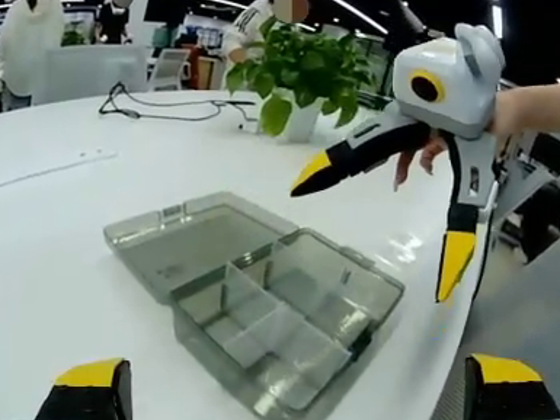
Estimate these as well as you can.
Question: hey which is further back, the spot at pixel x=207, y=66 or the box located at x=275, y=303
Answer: The spot at pixel x=207, y=66

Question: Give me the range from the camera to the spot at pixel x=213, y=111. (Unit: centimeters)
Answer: 88.3 centimeters

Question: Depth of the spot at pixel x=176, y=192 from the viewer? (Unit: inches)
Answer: 15.9 inches

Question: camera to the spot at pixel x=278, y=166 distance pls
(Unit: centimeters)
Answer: 56.8 centimeters

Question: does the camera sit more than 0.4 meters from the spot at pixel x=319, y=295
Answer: No

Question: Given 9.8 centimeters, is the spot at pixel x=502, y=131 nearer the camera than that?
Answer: No

